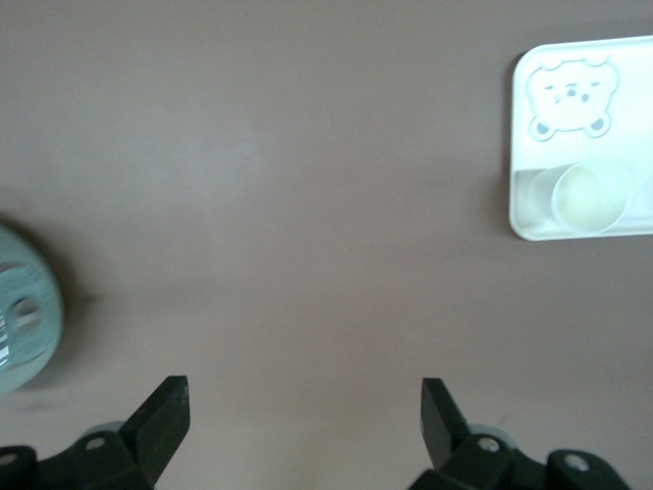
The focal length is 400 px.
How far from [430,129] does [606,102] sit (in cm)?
20.2

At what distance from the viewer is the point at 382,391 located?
54.5 centimetres

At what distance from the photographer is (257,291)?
527mm

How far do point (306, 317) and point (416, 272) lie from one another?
157 mm

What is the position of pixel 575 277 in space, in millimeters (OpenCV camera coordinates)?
(312, 35, 497)

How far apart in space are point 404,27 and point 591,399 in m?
0.536

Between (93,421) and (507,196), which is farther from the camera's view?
(93,421)

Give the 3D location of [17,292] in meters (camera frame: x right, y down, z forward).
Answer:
(-0.362, 0.050, 0.455)

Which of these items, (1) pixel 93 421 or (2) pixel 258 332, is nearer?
(2) pixel 258 332

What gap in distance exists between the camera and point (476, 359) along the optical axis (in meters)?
0.528

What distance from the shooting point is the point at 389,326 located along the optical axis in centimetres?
52.5

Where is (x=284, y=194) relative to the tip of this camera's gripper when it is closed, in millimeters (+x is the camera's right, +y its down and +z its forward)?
(-47, -131, 334)

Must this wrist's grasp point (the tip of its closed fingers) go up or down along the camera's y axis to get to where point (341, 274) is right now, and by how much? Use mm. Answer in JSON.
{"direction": "up", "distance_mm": 30}

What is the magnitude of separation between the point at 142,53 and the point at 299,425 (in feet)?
1.738

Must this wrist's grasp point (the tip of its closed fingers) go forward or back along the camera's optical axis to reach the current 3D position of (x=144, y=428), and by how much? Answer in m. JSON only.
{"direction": "back", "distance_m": 0.047}

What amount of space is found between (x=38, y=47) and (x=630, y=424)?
90.6 cm

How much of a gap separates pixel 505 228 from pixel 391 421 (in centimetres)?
30.5

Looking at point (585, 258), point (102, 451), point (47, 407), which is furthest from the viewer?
point (47, 407)

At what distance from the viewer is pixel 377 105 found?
1.541ft

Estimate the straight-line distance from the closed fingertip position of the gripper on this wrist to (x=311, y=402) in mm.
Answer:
421

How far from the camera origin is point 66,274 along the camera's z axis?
53.9 centimetres

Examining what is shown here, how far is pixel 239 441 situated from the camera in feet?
1.891

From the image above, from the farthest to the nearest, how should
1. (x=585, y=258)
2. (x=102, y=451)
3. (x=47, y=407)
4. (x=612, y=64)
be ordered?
(x=47, y=407) > (x=585, y=258) > (x=612, y=64) > (x=102, y=451)

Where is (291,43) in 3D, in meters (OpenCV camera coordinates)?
(-0.045, -0.242, 0.462)

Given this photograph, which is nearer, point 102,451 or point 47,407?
point 102,451

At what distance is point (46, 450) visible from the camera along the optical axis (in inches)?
23.66

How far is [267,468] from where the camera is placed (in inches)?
22.95
